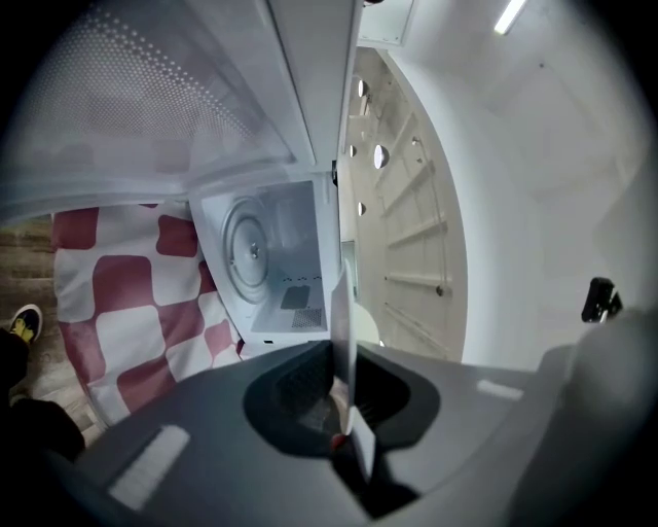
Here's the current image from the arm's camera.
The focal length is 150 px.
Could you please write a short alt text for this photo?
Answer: A wrist-camera view shows an open microwave near a checkered cloth, with a pale panel and white walls to the right.
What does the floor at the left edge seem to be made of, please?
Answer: It seems to be made of wood or a wood-look material.
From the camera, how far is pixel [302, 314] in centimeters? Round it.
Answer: approx. 37 cm
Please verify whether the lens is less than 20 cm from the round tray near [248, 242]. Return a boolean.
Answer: false
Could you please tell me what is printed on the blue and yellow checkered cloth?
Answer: The checks are actually reddish and white.
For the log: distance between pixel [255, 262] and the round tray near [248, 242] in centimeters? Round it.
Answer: approx. 6 cm
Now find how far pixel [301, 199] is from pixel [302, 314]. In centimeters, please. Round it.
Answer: approx. 33 cm
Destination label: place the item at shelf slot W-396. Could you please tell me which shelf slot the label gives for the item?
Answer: The label gives shelf slot W-396.
